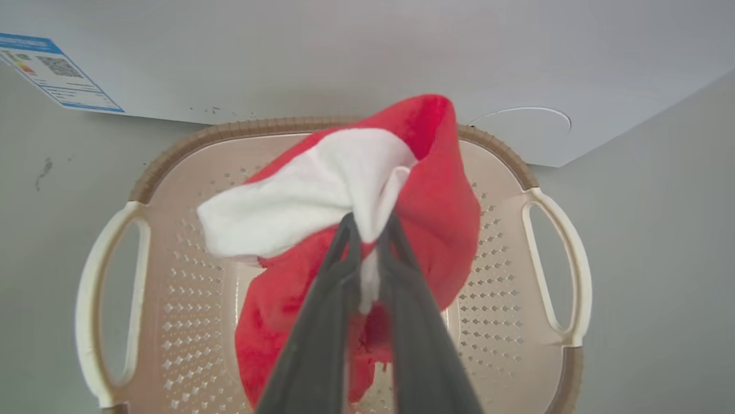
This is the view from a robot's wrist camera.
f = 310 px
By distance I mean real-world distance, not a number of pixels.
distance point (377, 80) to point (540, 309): 23 centimeters.
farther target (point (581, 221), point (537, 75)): Point (581, 221).
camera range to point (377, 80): 26 centimeters.
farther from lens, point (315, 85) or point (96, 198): Point (96, 198).
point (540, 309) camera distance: 24 centimeters.
